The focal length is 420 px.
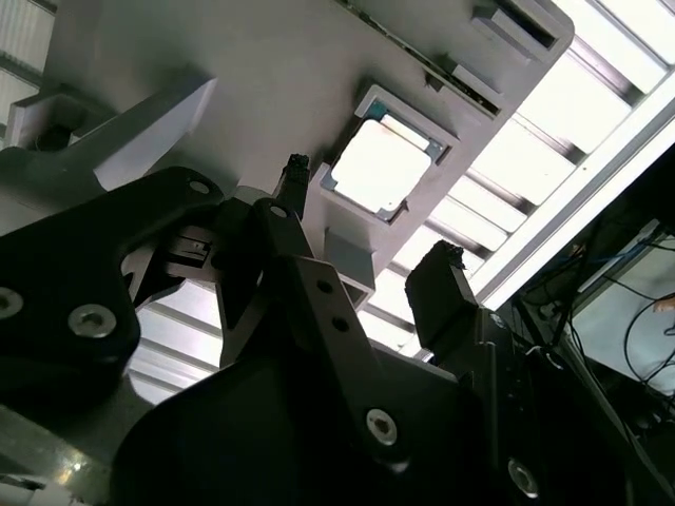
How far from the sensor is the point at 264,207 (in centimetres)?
11.0

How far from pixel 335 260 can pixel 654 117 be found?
19.5cm

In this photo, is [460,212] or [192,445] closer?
[192,445]

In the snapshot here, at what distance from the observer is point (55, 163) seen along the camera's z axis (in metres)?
0.10

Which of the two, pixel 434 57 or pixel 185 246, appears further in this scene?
pixel 434 57

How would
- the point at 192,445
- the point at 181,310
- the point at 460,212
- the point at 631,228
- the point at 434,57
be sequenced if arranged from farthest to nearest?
the point at 631,228 > the point at 181,310 > the point at 460,212 > the point at 434,57 > the point at 192,445

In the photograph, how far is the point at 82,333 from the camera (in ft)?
0.20

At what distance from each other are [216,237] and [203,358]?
261mm

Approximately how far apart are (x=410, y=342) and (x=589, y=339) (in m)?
1.24

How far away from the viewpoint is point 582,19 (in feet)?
0.67

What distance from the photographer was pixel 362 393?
0.07m

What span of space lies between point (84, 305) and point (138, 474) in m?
0.03

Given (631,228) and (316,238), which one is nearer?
(316,238)

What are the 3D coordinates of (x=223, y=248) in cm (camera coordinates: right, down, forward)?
(-2.8, -0.1, 10.4)

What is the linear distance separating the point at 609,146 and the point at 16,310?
0.921 ft

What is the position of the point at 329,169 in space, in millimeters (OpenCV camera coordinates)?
(-3, -44, 228)

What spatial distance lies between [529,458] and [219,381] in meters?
0.06

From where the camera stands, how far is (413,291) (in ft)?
0.49

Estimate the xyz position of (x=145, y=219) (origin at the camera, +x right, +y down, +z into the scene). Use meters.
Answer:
(-0.040, -0.007, 0.087)

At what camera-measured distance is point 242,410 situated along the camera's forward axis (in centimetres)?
6.4

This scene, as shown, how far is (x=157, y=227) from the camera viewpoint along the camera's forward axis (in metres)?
0.09

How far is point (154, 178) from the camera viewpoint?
0.10 m

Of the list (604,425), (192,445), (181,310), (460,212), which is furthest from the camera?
(181,310)
